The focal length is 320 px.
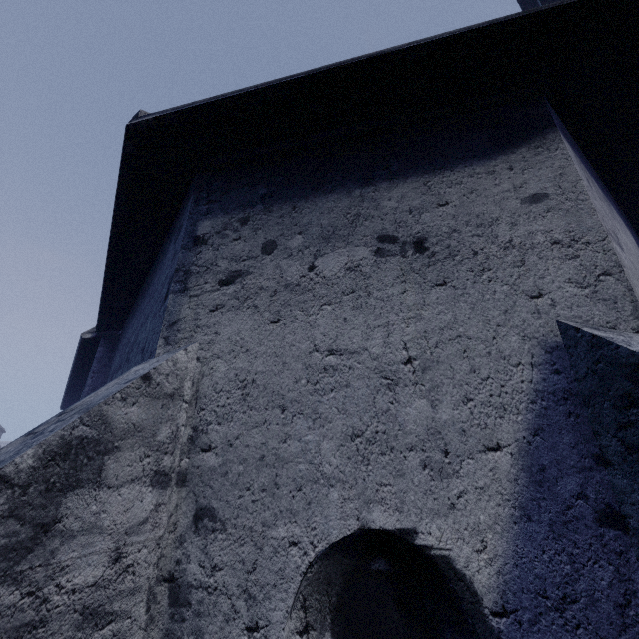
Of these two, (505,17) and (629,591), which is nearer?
(629,591)

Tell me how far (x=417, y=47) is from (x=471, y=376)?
2390 millimetres

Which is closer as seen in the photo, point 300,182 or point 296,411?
point 296,411

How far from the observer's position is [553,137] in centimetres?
253

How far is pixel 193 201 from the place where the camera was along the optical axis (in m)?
3.29

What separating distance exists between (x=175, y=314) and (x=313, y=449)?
5.38ft

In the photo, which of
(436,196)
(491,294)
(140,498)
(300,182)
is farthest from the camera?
(300,182)

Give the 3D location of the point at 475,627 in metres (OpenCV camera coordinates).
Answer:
(0.73, 1.44, 1.49)

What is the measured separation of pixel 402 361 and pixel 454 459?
63cm

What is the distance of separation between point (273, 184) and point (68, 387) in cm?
1334

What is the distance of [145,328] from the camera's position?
3.67 metres

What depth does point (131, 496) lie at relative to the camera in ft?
5.94

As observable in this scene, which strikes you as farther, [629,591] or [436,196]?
[436,196]

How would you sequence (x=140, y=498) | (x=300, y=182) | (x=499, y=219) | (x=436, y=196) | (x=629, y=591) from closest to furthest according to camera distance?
(x=629, y=591) → (x=140, y=498) → (x=499, y=219) → (x=436, y=196) → (x=300, y=182)

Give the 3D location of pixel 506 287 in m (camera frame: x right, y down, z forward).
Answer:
(1.24, -0.22, 2.12)

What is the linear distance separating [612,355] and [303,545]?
6.34 feet

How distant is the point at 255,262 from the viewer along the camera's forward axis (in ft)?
9.02

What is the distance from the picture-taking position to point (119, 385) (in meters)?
2.07

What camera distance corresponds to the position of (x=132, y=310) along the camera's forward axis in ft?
21.2

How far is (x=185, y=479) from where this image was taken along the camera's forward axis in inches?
83.3

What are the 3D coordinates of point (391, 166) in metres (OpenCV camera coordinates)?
(0.64, -1.35, 2.82)

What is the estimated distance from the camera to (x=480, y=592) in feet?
5.04

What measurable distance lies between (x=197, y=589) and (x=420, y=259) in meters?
2.53
